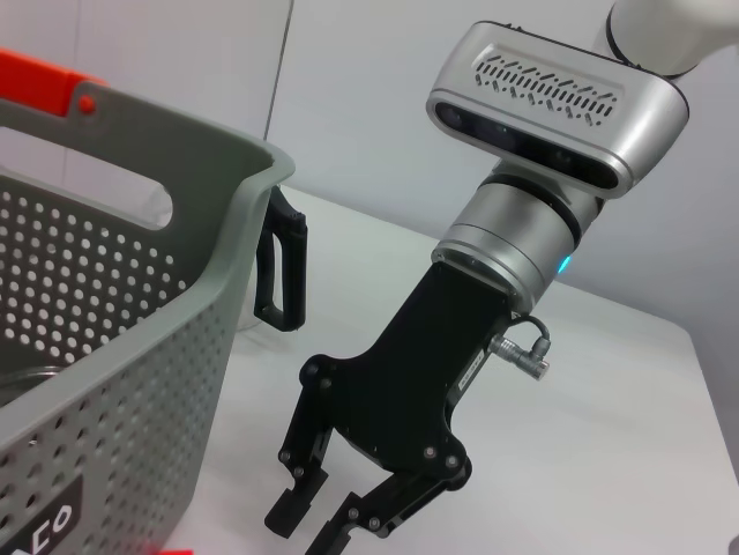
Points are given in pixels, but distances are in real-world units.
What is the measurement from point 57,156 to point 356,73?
0.424 metres

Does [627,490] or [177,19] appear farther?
[177,19]

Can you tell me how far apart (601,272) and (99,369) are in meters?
0.802

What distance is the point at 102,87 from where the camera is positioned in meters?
0.353

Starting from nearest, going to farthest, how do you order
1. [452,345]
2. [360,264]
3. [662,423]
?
1. [452,345]
2. [662,423]
3. [360,264]

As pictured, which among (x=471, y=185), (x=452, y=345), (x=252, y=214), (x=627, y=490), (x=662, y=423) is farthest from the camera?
(x=471, y=185)

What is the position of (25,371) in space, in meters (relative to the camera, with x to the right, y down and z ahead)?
(-0.173, 0.046, 0.366)

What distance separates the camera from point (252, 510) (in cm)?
39.2

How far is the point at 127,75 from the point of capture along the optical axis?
24.97 inches

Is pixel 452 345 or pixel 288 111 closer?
pixel 452 345

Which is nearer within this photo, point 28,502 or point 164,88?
point 28,502

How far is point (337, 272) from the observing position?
0.734 m

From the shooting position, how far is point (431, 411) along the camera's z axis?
303mm

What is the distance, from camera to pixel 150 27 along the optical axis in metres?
0.642

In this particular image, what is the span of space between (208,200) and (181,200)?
15mm

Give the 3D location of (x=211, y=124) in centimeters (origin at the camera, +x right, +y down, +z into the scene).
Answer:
(-7.2, -7.6, 33.9)

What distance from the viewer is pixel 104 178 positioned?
25.80 inches

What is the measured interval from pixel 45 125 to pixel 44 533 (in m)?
0.230

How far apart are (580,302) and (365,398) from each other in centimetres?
59.9

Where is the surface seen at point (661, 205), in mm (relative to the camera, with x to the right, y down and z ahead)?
(361, -93, 857)

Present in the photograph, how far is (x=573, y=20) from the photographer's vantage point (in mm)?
813

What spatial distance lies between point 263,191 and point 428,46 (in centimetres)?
65.2

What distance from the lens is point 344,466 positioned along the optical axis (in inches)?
17.55
